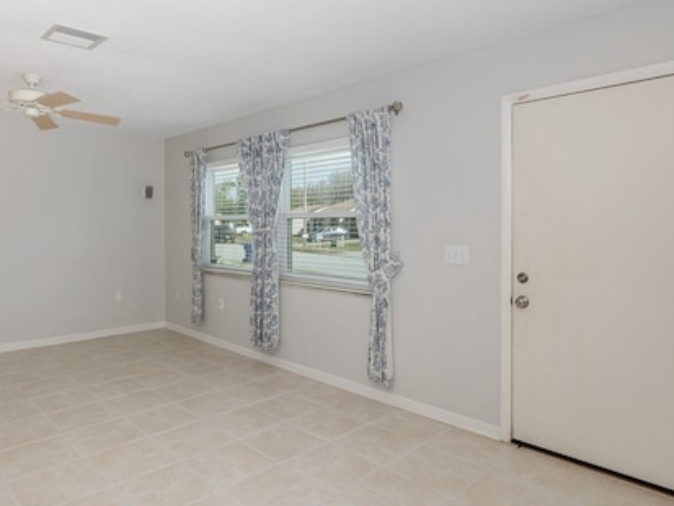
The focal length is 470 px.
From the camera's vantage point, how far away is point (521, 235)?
3.19 metres

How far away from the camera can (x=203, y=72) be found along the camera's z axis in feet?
11.5

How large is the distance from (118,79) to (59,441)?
2.71 m

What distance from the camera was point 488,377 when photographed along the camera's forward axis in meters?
3.36

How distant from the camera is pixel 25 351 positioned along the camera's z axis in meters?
4.87

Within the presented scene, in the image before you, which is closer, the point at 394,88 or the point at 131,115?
the point at 394,88

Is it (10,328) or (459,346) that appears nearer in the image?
(459,346)

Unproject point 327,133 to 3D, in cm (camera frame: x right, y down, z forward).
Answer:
(-11, -109, 420)

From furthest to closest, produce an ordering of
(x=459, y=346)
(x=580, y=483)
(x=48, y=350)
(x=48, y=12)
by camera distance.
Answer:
(x=48, y=350) > (x=459, y=346) > (x=580, y=483) > (x=48, y=12)

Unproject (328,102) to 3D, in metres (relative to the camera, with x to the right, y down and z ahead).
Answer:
(-0.09, -1.35, 4.14)

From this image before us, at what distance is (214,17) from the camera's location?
99.8 inches

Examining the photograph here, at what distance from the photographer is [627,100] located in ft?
9.12

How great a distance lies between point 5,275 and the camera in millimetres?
4811

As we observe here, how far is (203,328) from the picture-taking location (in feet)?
18.6

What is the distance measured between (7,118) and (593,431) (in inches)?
230

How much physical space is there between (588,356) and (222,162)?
398 centimetres

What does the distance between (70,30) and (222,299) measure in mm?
3408

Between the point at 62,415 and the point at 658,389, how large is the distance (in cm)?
378

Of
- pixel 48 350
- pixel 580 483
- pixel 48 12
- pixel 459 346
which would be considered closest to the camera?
pixel 48 12

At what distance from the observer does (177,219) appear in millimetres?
6012

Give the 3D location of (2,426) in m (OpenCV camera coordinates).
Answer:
(-2.35, 1.22, 3.07)

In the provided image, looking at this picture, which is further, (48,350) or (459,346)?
(48,350)

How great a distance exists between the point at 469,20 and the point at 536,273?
5.22 feet
